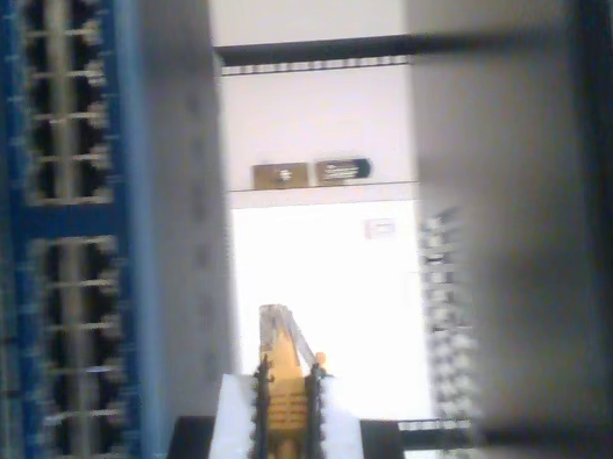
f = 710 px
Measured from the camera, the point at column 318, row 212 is 3346 mm away.
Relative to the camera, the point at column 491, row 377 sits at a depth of 419 mm.
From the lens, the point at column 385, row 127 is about 3434 mm away.
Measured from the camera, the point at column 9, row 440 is 231 mm away.
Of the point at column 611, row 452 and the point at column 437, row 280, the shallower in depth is the point at column 611, row 452.
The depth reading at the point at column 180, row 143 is 319 mm.
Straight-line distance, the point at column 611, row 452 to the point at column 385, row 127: 3244 mm.
